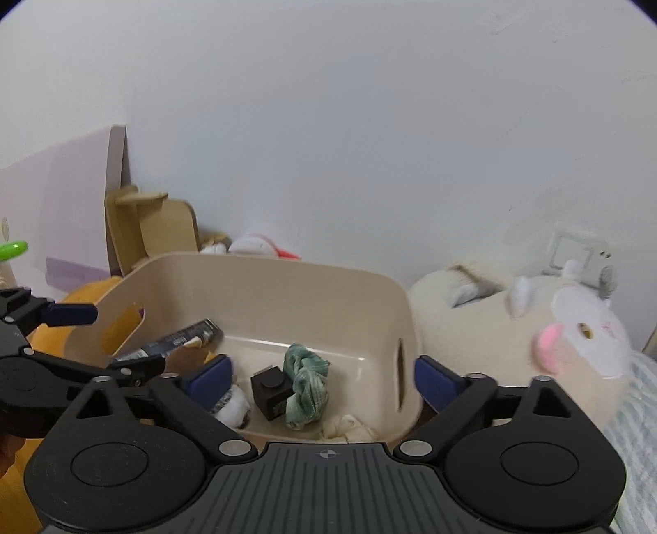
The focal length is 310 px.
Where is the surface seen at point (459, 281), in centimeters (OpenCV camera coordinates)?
(16.7, -0.9, 36.9)

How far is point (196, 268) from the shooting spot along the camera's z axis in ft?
1.114

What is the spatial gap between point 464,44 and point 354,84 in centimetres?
16.8

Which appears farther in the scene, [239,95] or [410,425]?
[239,95]

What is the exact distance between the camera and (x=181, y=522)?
3.4cm

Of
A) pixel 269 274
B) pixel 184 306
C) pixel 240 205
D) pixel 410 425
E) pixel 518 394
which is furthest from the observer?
pixel 240 205

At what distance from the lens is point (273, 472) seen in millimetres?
50

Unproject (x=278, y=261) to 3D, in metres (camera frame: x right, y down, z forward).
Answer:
(-0.055, -0.029, 0.326)

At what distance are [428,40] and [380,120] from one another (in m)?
0.143

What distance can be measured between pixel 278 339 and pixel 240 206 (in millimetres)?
244

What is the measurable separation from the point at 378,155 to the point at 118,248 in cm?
49.0

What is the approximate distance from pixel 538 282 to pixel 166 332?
0.446 meters

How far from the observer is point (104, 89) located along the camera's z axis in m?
0.408

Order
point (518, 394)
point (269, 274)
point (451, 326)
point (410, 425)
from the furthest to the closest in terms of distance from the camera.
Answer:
point (269, 274) → point (451, 326) → point (410, 425) → point (518, 394)

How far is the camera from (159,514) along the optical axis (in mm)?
34

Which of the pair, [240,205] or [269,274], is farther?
[240,205]

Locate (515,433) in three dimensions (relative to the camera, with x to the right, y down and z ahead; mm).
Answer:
(44, 34, 56)

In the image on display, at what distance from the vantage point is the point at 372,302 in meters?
0.321

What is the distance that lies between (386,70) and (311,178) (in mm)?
195

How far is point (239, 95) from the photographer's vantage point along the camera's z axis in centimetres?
38.9

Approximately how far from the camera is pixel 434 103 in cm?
33.9

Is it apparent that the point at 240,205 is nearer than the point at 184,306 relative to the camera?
No

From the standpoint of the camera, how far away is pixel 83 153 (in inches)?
17.35
